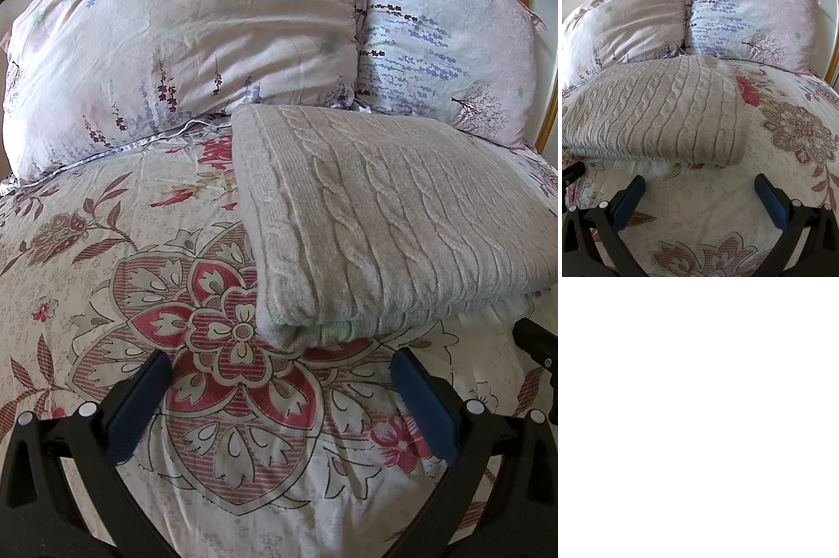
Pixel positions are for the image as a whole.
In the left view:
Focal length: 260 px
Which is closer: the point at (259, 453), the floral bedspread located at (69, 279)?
the point at (259, 453)
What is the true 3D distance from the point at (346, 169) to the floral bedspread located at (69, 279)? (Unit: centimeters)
19.1 cm
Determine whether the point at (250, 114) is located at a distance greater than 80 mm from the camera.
yes
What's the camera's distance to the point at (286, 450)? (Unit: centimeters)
8.9 cm
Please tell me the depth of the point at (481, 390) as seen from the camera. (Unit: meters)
0.095 m
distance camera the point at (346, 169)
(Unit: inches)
4.6 in
